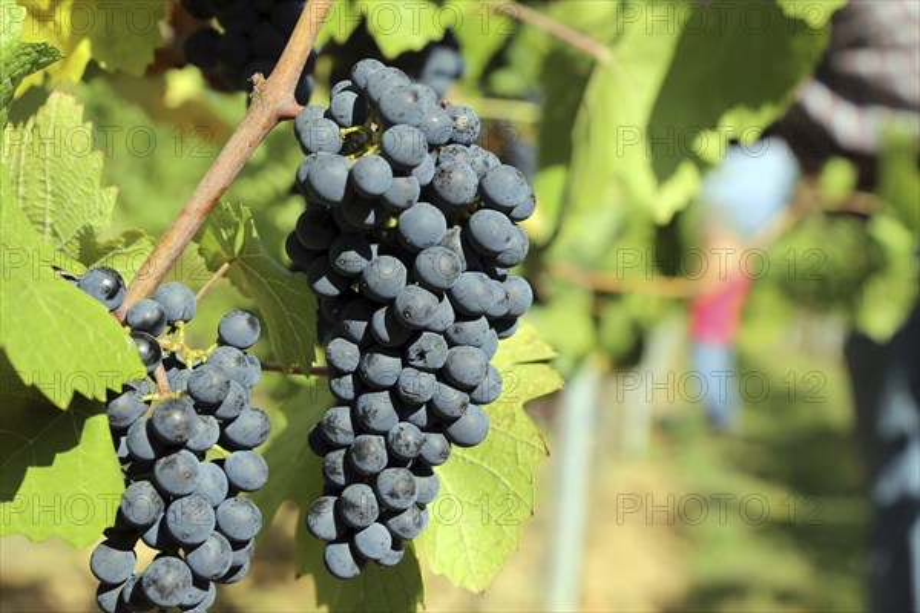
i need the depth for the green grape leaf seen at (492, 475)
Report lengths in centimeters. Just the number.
53.9
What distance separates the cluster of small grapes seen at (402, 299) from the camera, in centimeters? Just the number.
47.1
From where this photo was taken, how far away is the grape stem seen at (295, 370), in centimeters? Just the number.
53.9
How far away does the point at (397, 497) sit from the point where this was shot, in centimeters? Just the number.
48.5
